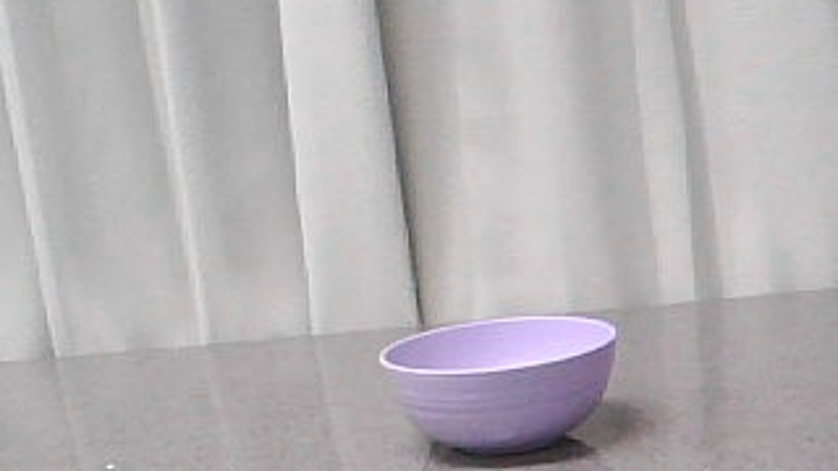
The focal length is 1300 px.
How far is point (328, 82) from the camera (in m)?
1.057
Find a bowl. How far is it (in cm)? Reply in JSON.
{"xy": [498, 385], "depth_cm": 67.0}
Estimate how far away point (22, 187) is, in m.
1.117
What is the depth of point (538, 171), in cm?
108.4
